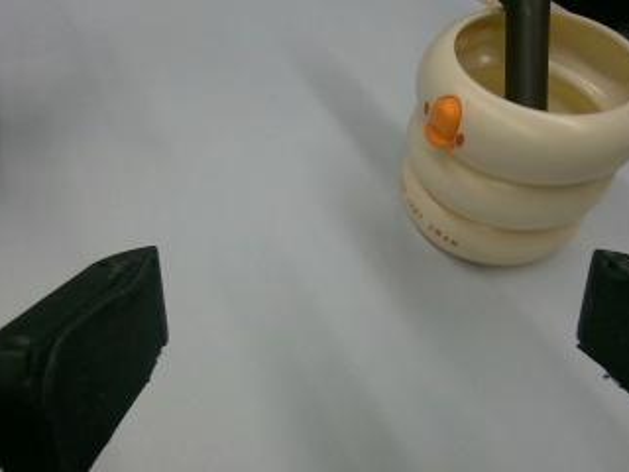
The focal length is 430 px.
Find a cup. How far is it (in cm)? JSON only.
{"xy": [519, 148], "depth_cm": 16.3}
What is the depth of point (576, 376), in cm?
19.9
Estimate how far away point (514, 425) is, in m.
0.188
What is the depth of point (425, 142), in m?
0.202
